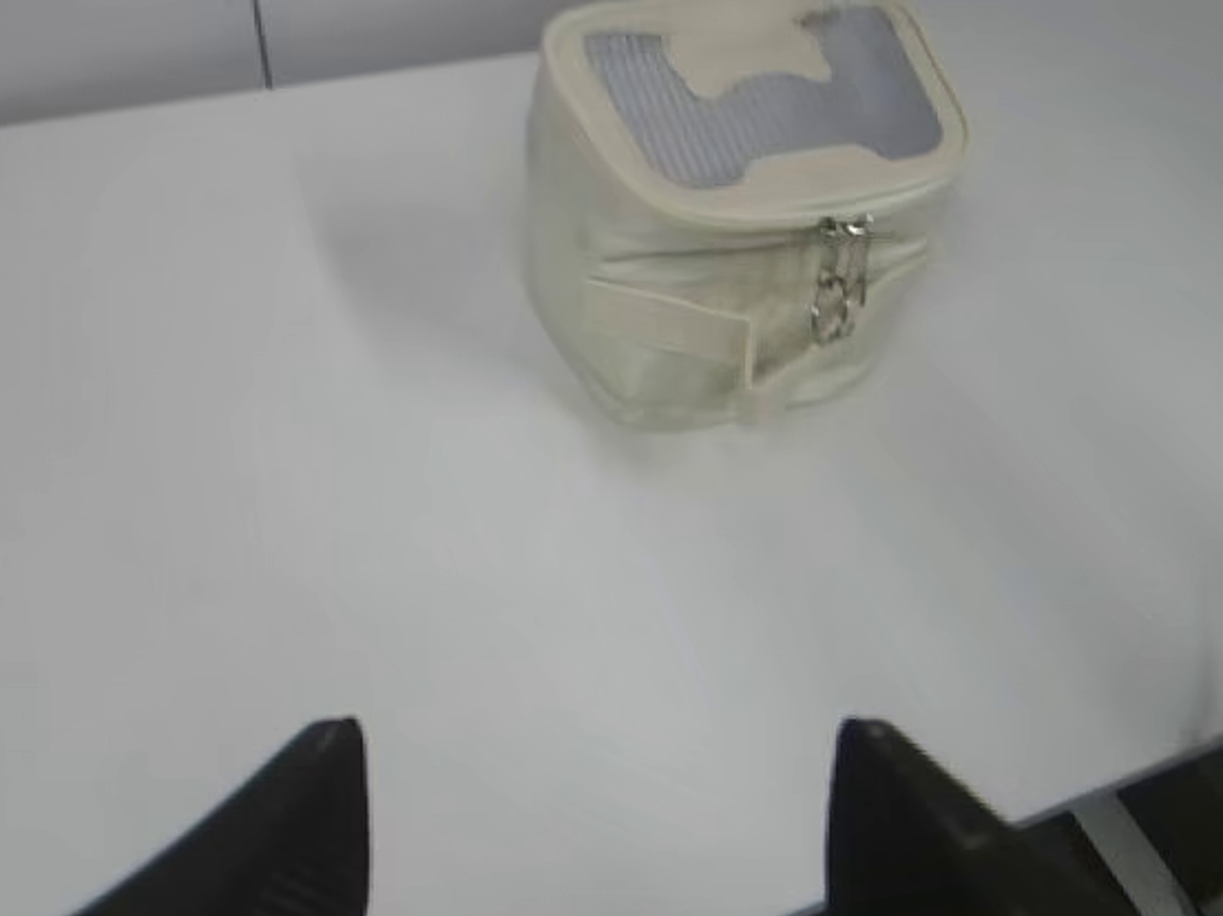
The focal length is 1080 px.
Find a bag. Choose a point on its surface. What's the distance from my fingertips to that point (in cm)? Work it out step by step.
Where the fingertips would meet: at (597, 816), depth ≈ 12.0 cm
Bag: at (741, 164), depth ≈ 44.9 cm
Forward = object depth - fingertip depth = 44.9 - 12.0 = 32.9 cm
Right of the fingertips ≈ 6.7 cm
Down from the fingertips ≈ -17.1 cm
Total distance = √(forward² + right² + down²) = √(32.9² + 6.7² + (-17.1)²) = 37.7 cm
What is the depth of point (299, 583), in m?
0.462
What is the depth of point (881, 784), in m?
0.101
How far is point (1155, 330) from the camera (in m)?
0.605
